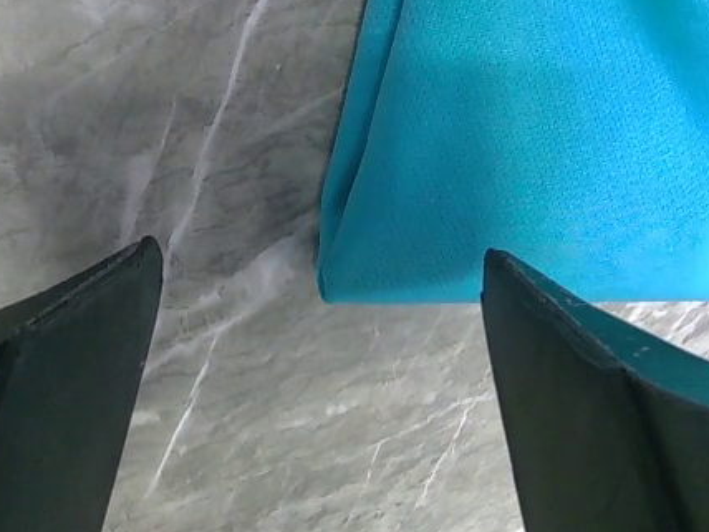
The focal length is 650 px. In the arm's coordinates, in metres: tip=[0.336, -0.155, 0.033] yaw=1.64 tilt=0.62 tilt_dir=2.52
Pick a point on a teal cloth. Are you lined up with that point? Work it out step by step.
Teal cloth: pixel (615, 83)
Spot straight below the gripper: (288, 220)
Error right in the picture: about 0.077 m
Error up in the picture: about 0.036 m
Picture right, in the arm's axes = (cos(yaw), sin(yaw)) = (cos(1.64), sin(1.64)) = (-0.069, 0.998)
Picture up, in the arm's axes = (-sin(yaw), cos(yaw)) = (-0.998, -0.069)
Move = error right * picture right + error up * picture up = 0.077 * (-0.069, 0.998) + 0.036 * (-0.998, -0.069) = (-0.041, 0.074) m
New position = tip + move = (0.336, -0.155) + (-0.041, 0.074) = (0.295, -0.081) m
Length of the move = sqrt((-0.041)^2 + 0.074^2) = 0.085 m
Lined up (within 0.02 m)? 0.085 >= 0.02, so no
